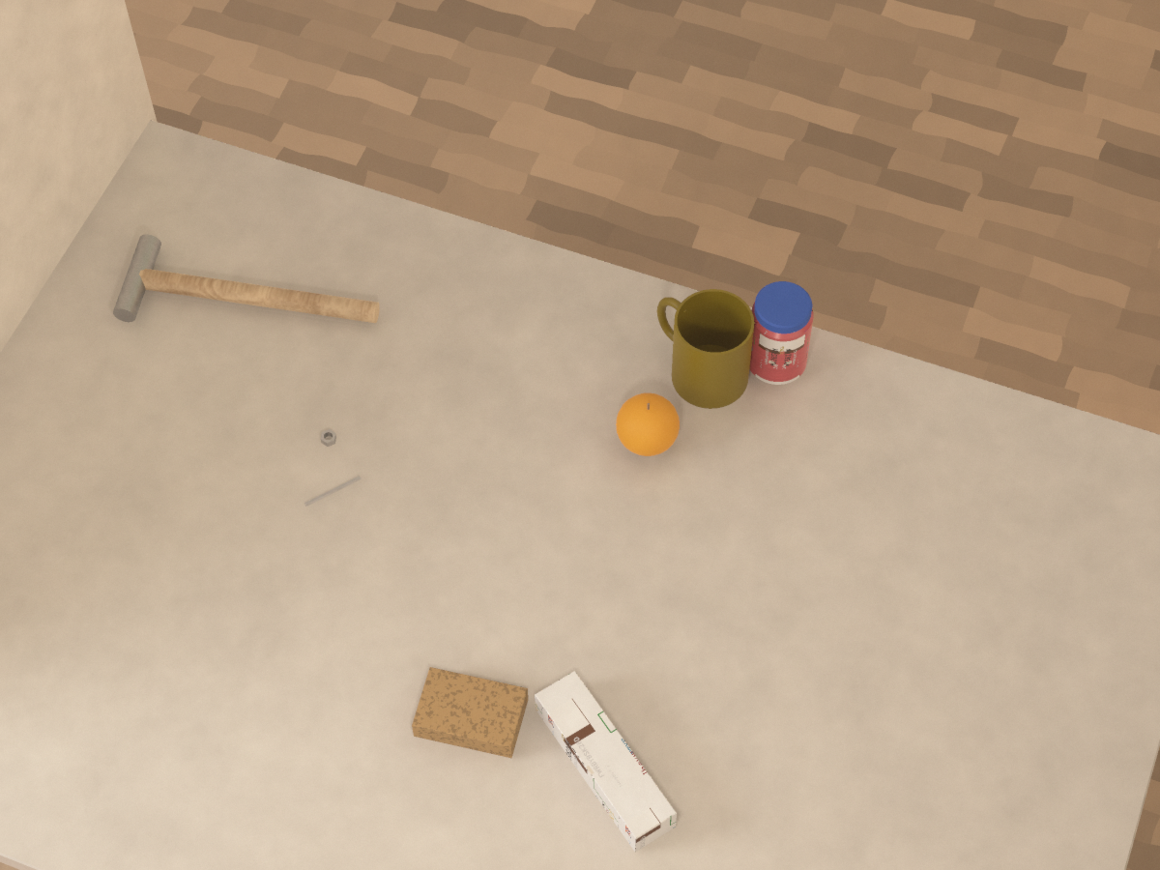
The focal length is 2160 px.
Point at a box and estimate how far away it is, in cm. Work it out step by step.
Location: (470, 712)
Endpoints: (419, 700), (521, 723)
Apparent size = sqrt((521 - 419)^2 + (723 - 700)^2) = 105 px
Real size ≈ 10.9 cm
Depth = focal length * real size / apparent size = 2160 * 10.9 / 105 = 224.2 cm
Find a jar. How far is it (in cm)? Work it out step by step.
Location: (781, 333)
Endpoints: (753, 332), (810, 334)
Apparent size = sqrt((810 - 753)^2 + (334 - 332)^2) = 57 px
Real size ≈ 6.4 cm
Depth = focal length * real size / apparent size = 2160 * 6.4 / 57 = 242.5 cm
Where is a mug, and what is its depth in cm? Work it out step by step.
Location: (713, 333)
Endpoints: (700, 291), (722, 406)
Apparent size = sqrt((722 - 700)^2 + (406 - 291)^2) = 117 px
Real size ≈ 13.4 cm
Depth = focal length * real size / apparent size = 2160 * 13.4 / 117 = 247.4 cm
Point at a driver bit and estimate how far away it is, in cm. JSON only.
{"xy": [333, 491], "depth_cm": 241.0}
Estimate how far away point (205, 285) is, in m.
2.536
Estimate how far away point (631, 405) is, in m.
2.399
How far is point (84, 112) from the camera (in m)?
2.529
